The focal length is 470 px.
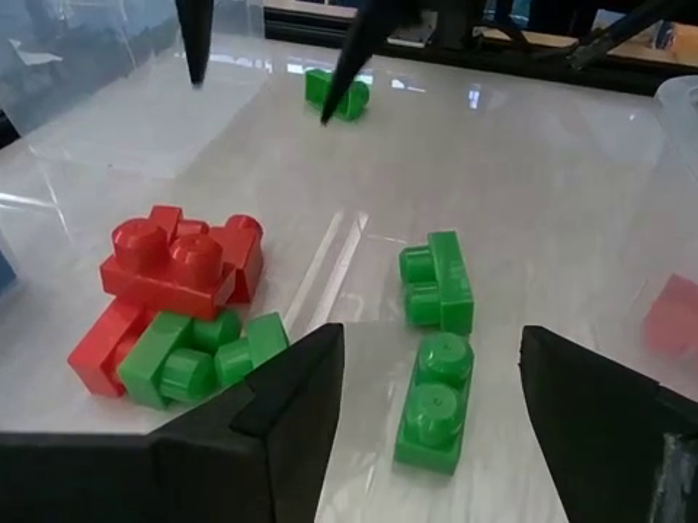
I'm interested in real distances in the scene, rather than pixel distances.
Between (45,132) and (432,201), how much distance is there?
339 millimetres

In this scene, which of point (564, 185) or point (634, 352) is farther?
point (564, 185)

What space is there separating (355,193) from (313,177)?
4.4 centimetres

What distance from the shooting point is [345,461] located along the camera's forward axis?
24.0 cm

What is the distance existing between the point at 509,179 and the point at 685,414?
0.389 m

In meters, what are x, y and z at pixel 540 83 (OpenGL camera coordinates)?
(0.238, 0.221, -0.571)

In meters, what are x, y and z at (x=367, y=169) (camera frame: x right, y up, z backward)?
(0.017, 0.084, -0.432)

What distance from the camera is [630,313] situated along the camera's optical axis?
31.1 cm

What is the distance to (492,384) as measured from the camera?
271mm

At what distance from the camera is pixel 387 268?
341 millimetres

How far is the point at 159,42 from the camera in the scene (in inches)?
13.68

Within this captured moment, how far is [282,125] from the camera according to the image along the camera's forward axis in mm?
486

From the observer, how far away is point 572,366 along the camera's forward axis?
7.8 centimetres

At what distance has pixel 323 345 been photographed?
9.2 centimetres

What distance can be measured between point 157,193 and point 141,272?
157 mm

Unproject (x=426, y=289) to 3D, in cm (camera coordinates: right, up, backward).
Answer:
(4.9, -1.8, -29.1)

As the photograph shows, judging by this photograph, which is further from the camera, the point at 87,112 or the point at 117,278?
the point at 87,112

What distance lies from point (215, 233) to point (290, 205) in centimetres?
9.1

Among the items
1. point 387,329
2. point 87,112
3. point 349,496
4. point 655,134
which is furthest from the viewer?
point 655,134

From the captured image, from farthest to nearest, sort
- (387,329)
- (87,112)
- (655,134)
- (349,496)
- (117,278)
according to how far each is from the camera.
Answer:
(655,134) → (87,112) → (387,329) → (117,278) → (349,496)

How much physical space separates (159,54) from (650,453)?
387 mm

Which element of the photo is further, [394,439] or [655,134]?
[655,134]

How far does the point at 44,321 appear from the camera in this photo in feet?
0.999
